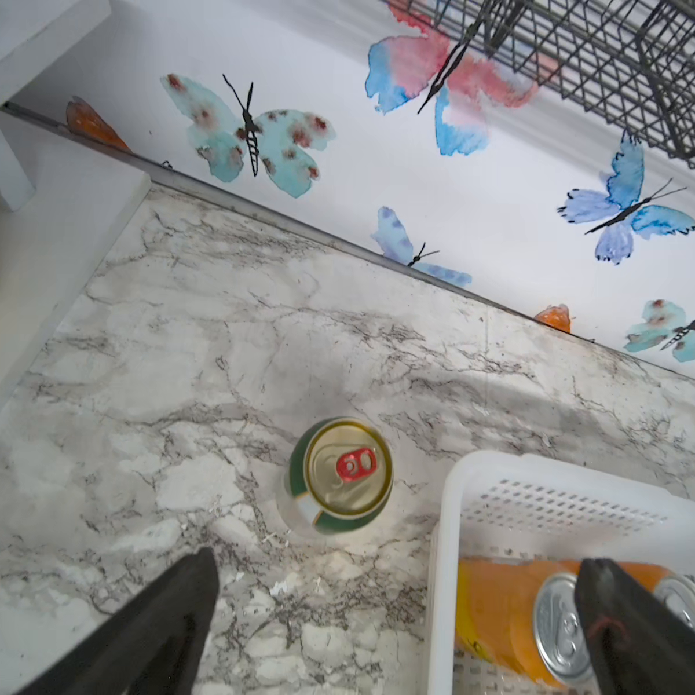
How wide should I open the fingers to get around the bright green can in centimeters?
6.1 centimetres

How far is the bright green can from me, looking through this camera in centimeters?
22.3 centimetres

